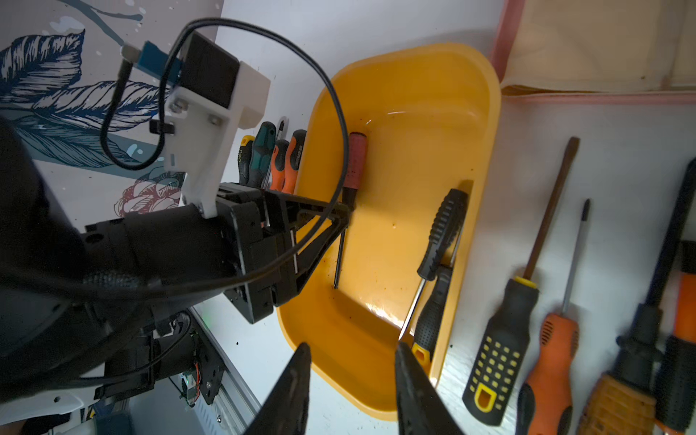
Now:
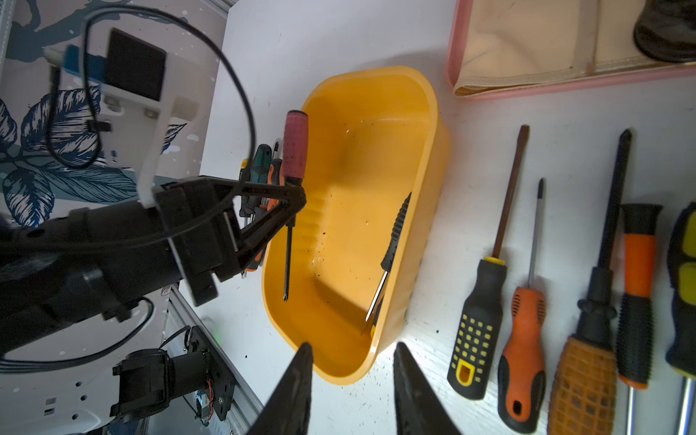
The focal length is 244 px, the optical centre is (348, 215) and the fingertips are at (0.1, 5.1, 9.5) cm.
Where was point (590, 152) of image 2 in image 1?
[649, 177]
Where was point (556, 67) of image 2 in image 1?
[624, 76]
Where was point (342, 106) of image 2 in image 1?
[371, 91]
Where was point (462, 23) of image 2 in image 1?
[513, 11]
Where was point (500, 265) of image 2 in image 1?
[532, 288]
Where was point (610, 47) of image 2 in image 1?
[690, 60]
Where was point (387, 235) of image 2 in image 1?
[423, 238]
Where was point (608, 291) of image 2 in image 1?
[655, 332]
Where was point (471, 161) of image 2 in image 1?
[507, 169]
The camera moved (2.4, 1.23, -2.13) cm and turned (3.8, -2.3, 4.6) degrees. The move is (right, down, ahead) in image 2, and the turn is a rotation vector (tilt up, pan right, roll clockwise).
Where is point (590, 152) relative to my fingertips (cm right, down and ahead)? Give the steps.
Match in image 1: (649, 177)
Lens distortion: small
With the camera's turn undone = (649, 177) rotated by (-3.8, 2.3, -4.6) degrees = (668, 167)
Parallax in x = 668 - 590 = 78 px
Pixels from centre = 668 - 348 = 320 px
Depth = (focal length * move right - pixels from centre * move ahead) / parallax = (244 * 2.4 - 320 * (-2.13)) / 78 = (585.6 - (-681.6)) / 78 = 1267.2 / 78 = 16.2 cm
Right of the camera ~ 16.1 cm
Down from the camera ~ -3.9 cm
Offset = (right, down, depth) - fingertips = (16.1, -3.9, 16.2) - (0.1, 5.1, 9.5) = (16.0, -9.0, 6.7) cm
Is that point where the fingertips would close? no
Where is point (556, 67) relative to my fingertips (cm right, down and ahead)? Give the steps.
Match in image 1: (624, 76)
Lens distortion: small
With the camera's turn undone = (624, 76) rotated by (-3.8, 2.3, -4.6) degrees = (624, 69)
Parallax in x = 624 - 556 = 68 px
Pixels from centre = 624 - 348 = 276 px
Depth = (focal length * move right - pixels from centre * move ahead) / parallax = (244 * 2.4 - 276 * (-2.13)) / 68 = (585.6 - (-587.88)) / 68 = 1173.48 / 68 = 17.3 cm
Right of the camera ~ 14.8 cm
Down from the camera ~ -9.8 cm
Offset = (right, down, depth) - fingertips = (14.8, -9.8, 17.3) - (0.1, 5.1, 9.5) = (14.7, -14.9, 7.8) cm
Is that point where the fingertips would close? no
